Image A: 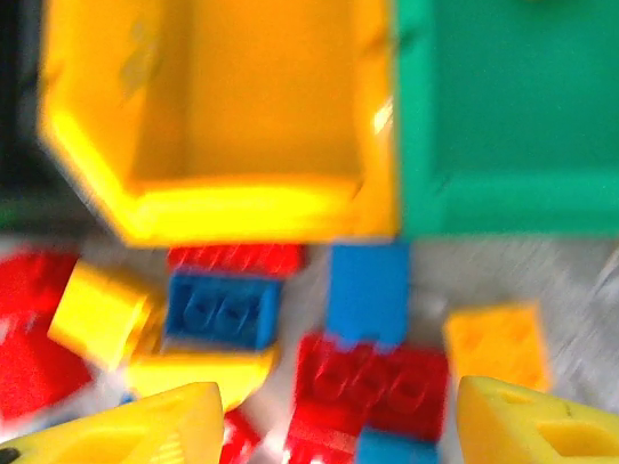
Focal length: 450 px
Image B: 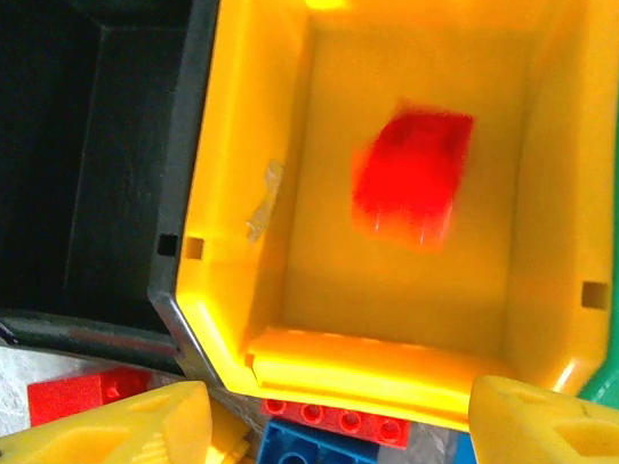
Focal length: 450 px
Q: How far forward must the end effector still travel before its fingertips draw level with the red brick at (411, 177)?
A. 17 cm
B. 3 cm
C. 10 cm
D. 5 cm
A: C
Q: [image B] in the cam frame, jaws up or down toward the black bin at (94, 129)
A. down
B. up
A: B
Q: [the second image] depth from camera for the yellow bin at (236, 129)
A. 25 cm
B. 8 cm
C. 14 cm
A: C
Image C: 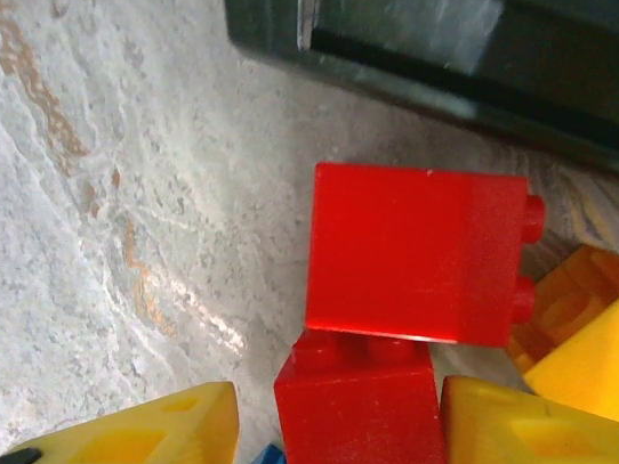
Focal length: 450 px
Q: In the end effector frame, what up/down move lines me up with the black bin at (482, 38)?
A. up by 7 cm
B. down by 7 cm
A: A
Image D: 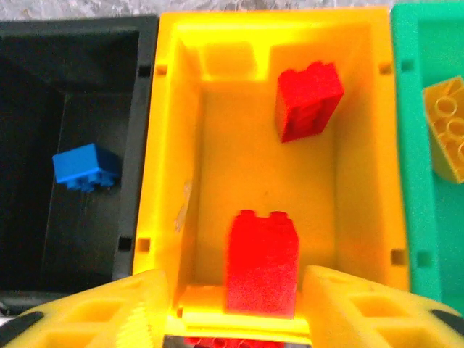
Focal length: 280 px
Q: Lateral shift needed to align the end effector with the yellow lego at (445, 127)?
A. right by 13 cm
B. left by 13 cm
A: A
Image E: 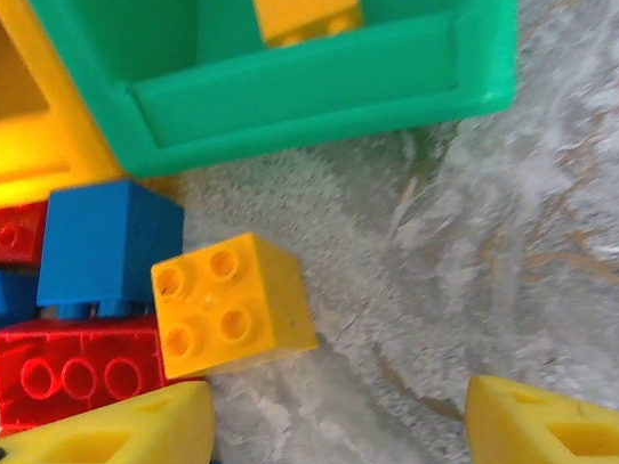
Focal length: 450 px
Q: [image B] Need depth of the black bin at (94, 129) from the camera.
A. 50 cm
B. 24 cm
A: B
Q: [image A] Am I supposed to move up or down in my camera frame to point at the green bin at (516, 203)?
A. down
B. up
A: B
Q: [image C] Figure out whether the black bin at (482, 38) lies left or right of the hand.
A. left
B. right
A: B
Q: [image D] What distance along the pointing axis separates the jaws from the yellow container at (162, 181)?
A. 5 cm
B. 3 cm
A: A
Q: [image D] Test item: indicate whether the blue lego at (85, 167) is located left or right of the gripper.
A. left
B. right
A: A
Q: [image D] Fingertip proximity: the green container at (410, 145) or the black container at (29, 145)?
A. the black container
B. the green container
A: B
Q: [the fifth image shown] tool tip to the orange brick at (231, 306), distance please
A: 4 cm
